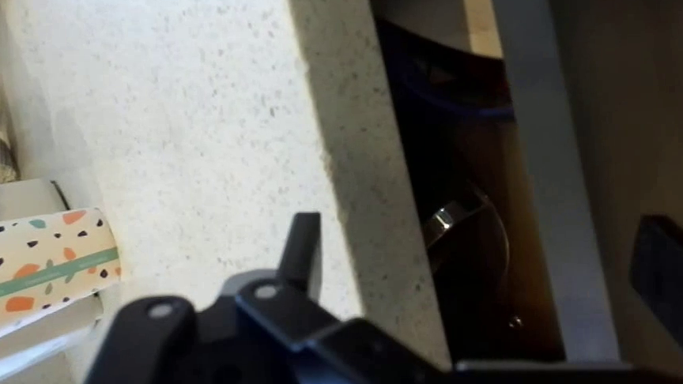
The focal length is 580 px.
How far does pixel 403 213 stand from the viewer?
215 mm

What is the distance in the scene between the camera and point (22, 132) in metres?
0.61

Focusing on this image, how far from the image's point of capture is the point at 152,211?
0.35 m

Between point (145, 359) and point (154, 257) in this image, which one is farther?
point (154, 257)

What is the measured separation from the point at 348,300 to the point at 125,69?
0.20 metres

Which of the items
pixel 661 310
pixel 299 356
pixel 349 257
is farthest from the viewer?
pixel 349 257

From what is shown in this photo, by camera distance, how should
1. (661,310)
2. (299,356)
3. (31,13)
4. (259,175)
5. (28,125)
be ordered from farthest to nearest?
(28,125) → (31,13) → (259,175) → (661,310) → (299,356)

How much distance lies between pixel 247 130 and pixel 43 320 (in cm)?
33.8

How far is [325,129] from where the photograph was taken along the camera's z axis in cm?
19.5

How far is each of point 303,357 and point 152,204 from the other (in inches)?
10.70

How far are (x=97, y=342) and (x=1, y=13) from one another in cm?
31.5

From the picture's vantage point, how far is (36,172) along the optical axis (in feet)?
1.99

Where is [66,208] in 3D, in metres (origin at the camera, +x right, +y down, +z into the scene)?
(-0.247, 0.014, 0.533)

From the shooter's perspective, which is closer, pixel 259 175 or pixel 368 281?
pixel 368 281

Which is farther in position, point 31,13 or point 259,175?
point 31,13

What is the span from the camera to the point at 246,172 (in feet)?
0.80

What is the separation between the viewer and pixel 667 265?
139 mm

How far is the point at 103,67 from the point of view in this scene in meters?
0.35

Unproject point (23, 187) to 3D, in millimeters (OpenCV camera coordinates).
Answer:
(-275, -4, 516)

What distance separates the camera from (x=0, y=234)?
15.52 inches

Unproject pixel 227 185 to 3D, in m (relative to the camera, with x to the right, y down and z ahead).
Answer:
(-0.050, -0.003, 0.260)

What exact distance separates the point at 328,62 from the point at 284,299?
0.344 feet

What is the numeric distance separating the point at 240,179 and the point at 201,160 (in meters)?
0.04
